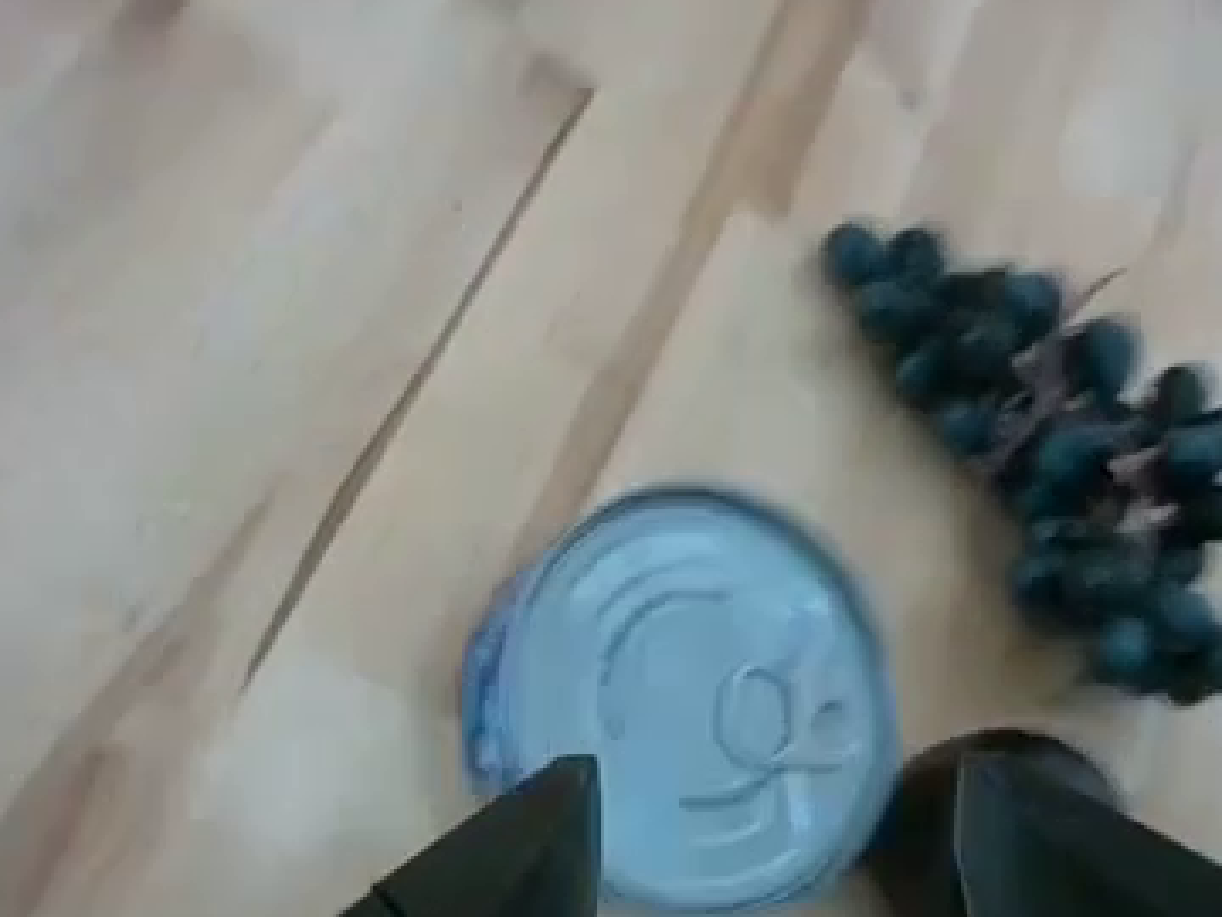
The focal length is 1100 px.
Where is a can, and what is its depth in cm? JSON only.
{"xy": [673, 646], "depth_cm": 21.5}
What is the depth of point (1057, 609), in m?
0.276
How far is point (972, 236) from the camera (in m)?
0.324
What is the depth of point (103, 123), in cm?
21.3
